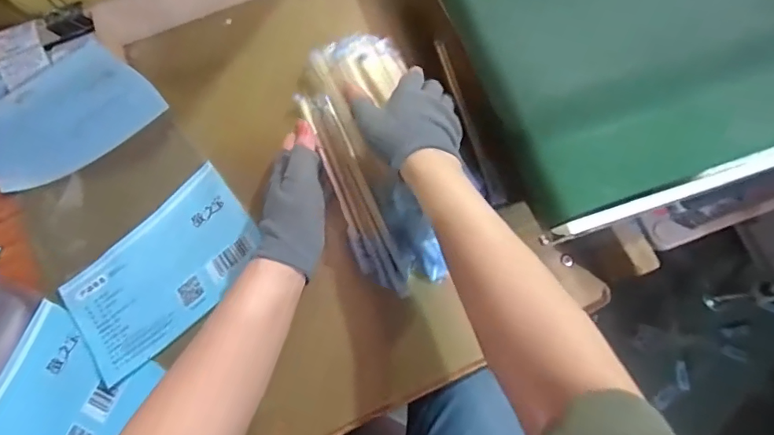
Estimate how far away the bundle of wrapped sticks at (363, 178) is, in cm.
50.7
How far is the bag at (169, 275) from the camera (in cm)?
49.6
